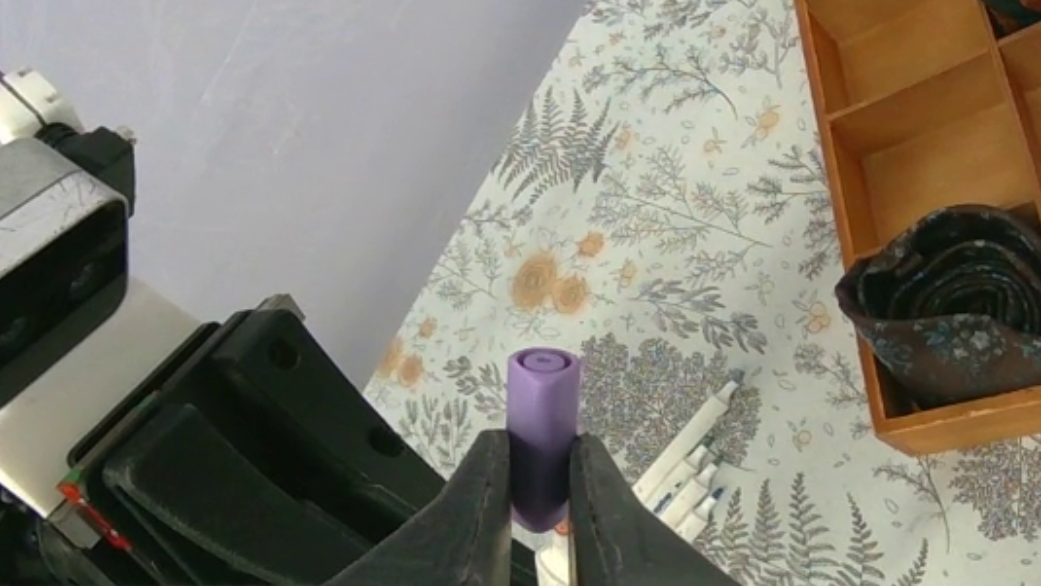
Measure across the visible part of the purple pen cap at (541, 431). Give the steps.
Real size ≈ 3.1 cm
Edge pixels: (538, 530), (545, 349)
Apparent size = sqrt((545 - 538)^2 + (530 - 349)^2) = 181 px
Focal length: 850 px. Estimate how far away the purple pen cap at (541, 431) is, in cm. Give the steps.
Depth = focal length * real size / apparent size = 850 * 3.1 / 181 = 14.6 cm
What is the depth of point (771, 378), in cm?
47.5
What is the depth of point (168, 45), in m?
0.574
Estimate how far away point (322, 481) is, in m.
0.202
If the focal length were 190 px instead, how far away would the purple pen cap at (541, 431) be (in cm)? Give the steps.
Depth = focal length * real size / apparent size = 190 * 3.1 / 181 = 3.3 cm
